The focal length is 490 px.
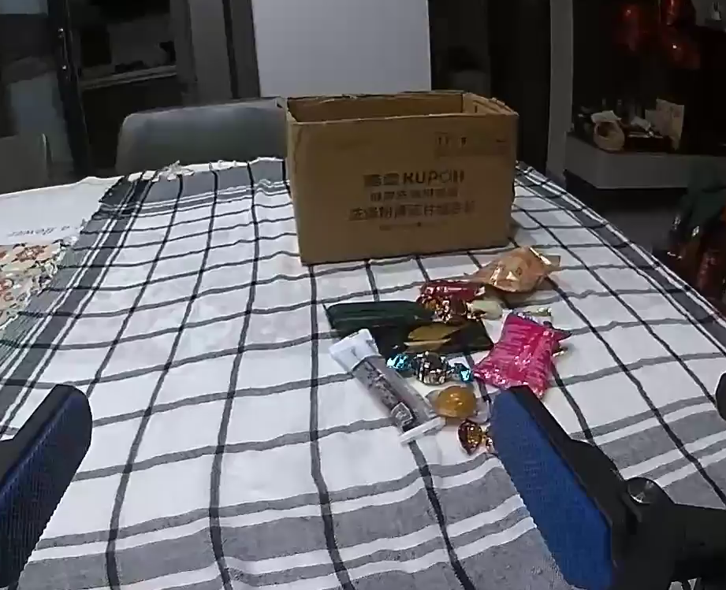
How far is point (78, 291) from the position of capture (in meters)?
0.46

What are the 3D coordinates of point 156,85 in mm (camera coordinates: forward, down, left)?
(3033, -1514, 1467)

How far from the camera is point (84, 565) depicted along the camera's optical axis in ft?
0.66

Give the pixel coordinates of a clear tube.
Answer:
[388, 386]

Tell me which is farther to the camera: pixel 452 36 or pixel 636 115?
pixel 452 36

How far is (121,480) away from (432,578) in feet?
0.63

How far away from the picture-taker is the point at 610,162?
219.3 centimetres

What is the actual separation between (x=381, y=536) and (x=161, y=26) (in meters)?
3.80

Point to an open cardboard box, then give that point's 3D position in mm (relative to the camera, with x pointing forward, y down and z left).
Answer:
(398, 181), at (462, -109, -36)

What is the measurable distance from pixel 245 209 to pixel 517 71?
120.71 inches

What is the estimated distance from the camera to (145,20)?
2945 millimetres

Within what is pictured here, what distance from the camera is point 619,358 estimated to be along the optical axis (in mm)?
355

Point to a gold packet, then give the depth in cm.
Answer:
(518, 269), 42.5 cm

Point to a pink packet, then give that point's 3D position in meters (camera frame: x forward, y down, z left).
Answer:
[520, 352], at (0.340, 0.043, -0.116)

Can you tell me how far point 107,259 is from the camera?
20.33 inches

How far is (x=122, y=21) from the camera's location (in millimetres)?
2918

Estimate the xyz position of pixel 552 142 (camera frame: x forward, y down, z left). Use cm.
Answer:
(274.7, -91.1, -120.2)

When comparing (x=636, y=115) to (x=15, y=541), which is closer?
(x=15, y=541)

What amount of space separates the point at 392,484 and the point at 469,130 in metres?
0.33

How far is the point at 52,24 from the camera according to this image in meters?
1.28

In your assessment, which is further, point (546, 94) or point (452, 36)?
point (452, 36)
